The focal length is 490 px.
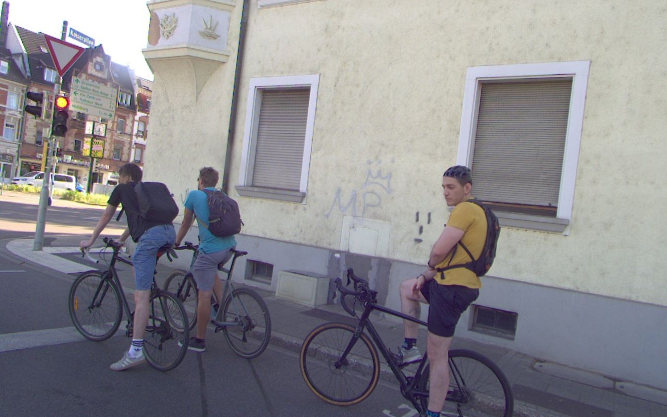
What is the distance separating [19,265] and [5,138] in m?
54.8

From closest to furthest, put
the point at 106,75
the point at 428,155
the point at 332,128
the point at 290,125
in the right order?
the point at 428,155, the point at 332,128, the point at 290,125, the point at 106,75

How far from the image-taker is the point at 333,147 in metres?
7.94

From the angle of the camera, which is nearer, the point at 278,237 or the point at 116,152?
the point at 278,237

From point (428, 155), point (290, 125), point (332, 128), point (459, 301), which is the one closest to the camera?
point (459, 301)

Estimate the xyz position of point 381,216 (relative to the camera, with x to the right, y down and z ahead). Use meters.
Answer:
(0.73, 0.12, 7.42)

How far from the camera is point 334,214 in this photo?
785cm

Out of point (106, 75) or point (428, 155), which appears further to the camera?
point (106, 75)

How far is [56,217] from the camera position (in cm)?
1936

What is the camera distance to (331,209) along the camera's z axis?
786 cm

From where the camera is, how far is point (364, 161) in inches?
300

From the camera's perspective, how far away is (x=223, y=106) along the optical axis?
30.5ft

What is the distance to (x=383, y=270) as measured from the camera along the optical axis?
725 cm

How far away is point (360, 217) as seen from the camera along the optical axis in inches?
299

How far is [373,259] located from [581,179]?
301cm

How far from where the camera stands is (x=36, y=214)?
772 inches

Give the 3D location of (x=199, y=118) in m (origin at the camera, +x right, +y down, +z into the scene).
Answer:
(-2.62, -1.69, 9.60)

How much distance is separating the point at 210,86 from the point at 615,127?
22.8ft

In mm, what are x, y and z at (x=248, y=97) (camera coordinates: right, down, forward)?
(-1543, -1945, 8938)

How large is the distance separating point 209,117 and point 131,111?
62.4 metres

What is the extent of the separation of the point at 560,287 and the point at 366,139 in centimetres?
341

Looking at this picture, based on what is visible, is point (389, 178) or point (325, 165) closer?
point (389, 178)

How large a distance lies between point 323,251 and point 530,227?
3148 millimetres
